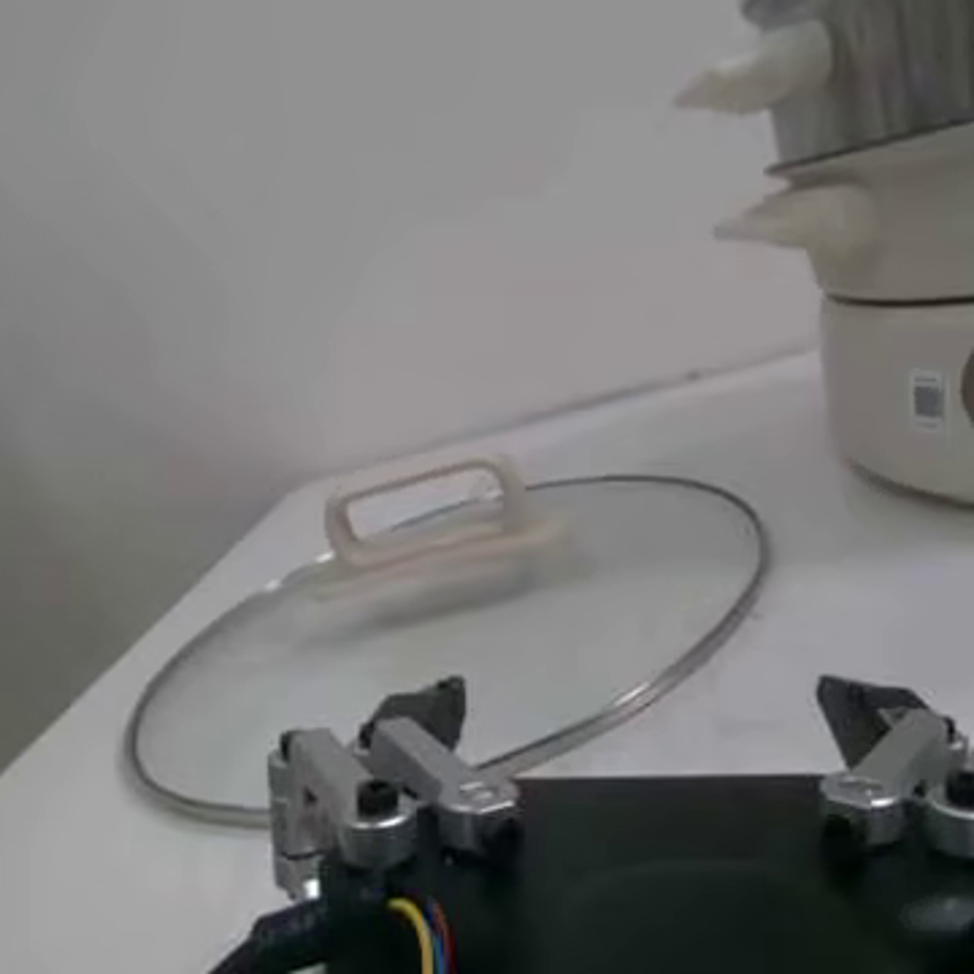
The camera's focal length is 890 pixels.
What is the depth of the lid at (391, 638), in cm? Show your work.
True size: about 29.1 cm
Endpoints: (148, 690), (767, 558)
Size in the image = sqrt((767 - 148)^2 + (690 - 558)^2) = 633 px
Distance from the camera = focal length * true size / size in the image = 890 * 29.1 / 633 = 40.9 cm
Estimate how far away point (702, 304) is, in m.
0.716
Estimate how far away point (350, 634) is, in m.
0.415
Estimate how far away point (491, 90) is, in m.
0.669
